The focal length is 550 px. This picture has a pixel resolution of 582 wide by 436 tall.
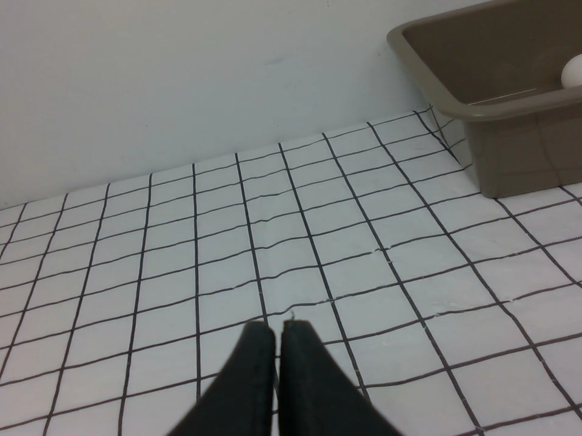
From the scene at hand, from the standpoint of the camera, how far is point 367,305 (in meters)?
0.358

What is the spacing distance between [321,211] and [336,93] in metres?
0.158

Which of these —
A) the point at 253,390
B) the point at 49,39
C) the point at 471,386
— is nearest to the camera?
the point at 253,390

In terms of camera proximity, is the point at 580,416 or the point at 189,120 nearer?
the point at 580,416

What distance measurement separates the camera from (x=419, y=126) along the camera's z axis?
0.550 m

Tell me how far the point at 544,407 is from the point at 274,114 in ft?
1.237

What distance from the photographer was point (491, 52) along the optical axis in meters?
0.530

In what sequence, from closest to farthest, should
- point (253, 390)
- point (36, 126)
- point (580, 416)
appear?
point (253, 390), point (580, 416), point (36, 126)

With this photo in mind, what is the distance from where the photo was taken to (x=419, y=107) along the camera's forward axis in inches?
22.82

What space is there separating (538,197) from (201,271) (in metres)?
0.259

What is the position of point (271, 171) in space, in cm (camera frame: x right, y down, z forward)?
(-1.9, -4.5, 53.4)

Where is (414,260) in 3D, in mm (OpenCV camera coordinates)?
(86, 29, 385)

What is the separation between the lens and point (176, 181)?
0.557m

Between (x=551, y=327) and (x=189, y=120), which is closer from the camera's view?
(x=551, y=327)

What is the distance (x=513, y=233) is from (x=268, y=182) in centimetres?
22.2

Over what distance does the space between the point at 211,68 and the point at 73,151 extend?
6.58 inches

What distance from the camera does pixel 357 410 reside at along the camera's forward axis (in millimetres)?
80

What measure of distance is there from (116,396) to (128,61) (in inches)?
12.54

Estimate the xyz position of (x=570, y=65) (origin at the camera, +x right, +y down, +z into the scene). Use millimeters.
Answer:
(249, -136, 506)

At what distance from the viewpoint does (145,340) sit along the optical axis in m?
0.371

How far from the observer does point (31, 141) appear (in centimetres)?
54.4

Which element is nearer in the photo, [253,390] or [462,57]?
[253,390]

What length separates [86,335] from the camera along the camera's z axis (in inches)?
15.25
